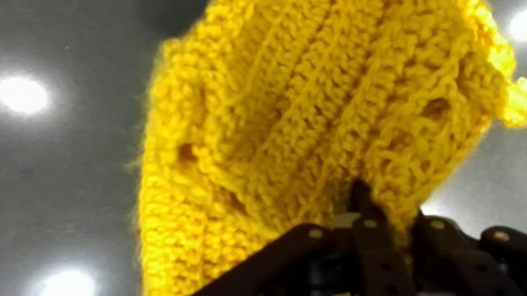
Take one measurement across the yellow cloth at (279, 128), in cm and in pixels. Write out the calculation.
Physical size ≈ 15.3 cm
Endpoints: (140, 192), (496, 30)
Apparent size = √((496 − 140)² + (192 − 30)²) = 391 px
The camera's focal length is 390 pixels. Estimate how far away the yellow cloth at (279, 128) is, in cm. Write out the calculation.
Distance = focal length × physical size ÷ apparent size = 390 × 15.3 ÷ 391 = 15.3 cm
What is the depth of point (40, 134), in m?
0.19
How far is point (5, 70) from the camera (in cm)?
18.8
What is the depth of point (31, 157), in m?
0.19
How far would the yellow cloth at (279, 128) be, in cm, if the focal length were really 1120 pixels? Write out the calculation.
Distance = focal length × physical size ÷ apparent size = 1120 × 15.3 ÷ 391 = 43.8 cm
